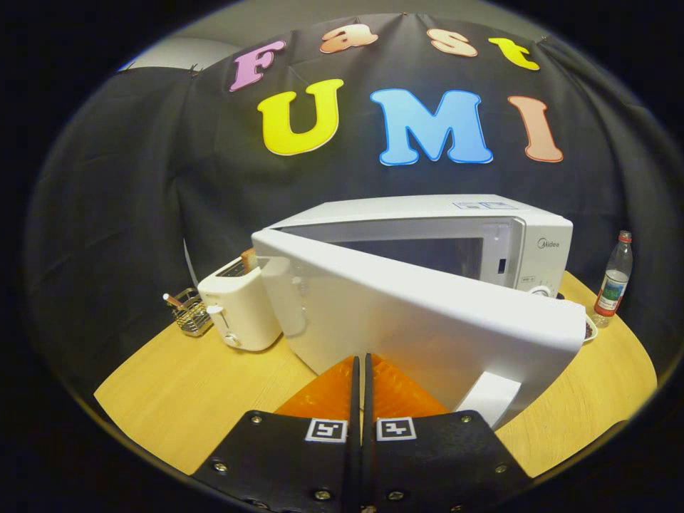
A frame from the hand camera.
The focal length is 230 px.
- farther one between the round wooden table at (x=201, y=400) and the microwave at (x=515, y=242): round wooden table
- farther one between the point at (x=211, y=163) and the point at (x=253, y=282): point at (x=211, y=163)
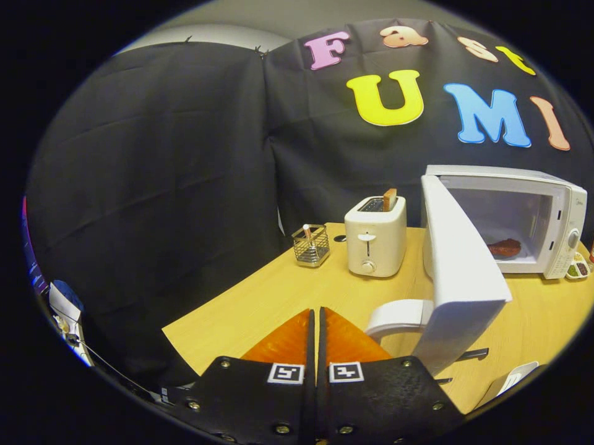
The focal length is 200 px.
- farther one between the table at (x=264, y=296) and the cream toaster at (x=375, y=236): table
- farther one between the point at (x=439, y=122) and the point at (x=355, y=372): point at (x=439, y=122)
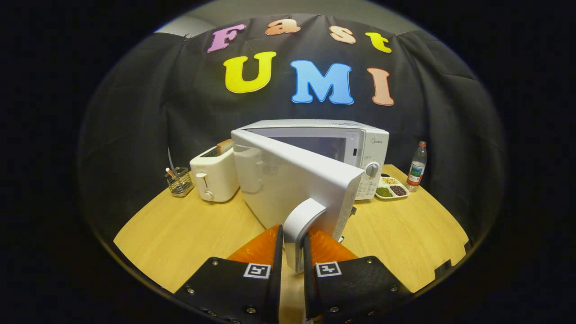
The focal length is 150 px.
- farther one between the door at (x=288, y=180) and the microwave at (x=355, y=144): microwave
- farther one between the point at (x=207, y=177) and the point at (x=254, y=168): point at (x=207, y=177)
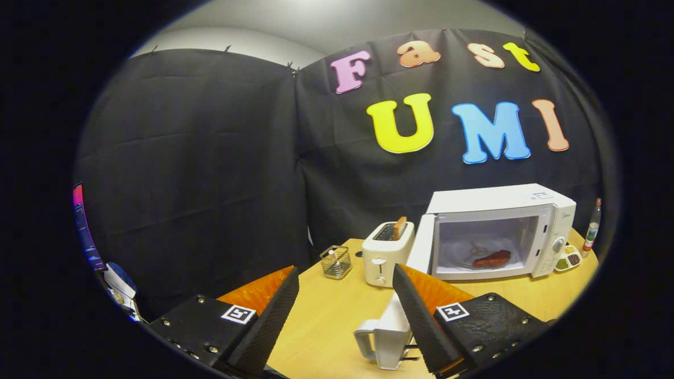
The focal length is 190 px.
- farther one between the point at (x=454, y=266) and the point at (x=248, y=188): point at (x=248, y=188)
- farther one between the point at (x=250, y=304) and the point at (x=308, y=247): point at (x=308, y=247)
